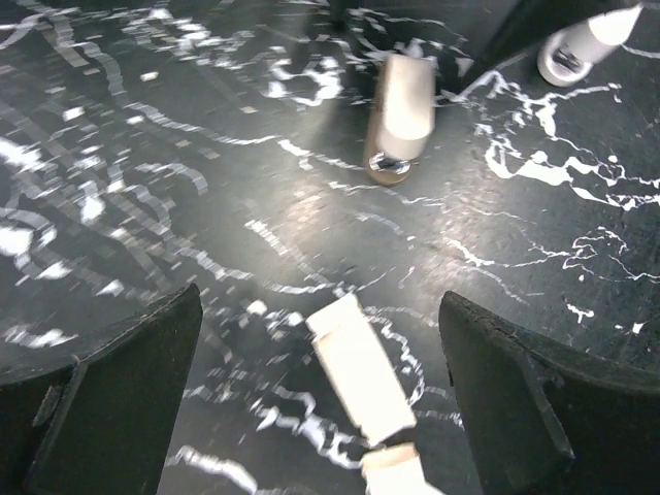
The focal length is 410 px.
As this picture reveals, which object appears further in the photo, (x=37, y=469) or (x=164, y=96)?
(x=164, y=96)

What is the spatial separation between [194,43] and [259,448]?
0.766ft

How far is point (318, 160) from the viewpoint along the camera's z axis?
23.0 cm

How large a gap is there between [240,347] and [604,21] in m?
0.249

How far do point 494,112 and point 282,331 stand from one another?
0.175m

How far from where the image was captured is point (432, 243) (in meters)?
0.230

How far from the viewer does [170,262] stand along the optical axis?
0.228 metres

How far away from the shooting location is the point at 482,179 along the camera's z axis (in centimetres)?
23.1

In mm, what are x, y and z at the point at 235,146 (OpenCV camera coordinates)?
(-49, -59, 230)

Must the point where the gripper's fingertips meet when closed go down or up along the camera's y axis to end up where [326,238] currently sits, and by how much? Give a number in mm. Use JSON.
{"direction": "up", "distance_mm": 25}

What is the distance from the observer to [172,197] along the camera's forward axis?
0.229m

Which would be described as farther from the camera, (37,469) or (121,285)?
(121,285)

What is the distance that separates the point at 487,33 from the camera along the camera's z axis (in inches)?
9.20

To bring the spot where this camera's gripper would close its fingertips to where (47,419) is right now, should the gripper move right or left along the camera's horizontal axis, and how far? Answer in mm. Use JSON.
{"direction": "left", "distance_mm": 45}

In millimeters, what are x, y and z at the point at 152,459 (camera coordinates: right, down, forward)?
(-46, 57, 108)

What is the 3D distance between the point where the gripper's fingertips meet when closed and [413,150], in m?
0.084

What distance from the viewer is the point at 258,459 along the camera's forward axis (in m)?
0.225

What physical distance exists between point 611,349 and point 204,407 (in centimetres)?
23.4

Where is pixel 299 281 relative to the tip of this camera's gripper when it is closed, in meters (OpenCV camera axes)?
(-0.011, -0.002, 0.079)

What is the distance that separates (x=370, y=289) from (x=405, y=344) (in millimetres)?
37

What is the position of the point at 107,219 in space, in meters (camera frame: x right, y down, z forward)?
(-0.122, -0.018, 0.228)

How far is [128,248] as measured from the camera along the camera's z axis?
0.748 ft

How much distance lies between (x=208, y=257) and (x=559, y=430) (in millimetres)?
191

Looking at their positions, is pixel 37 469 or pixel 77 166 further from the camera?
pixel 77 166

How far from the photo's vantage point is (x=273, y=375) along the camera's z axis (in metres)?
0.227
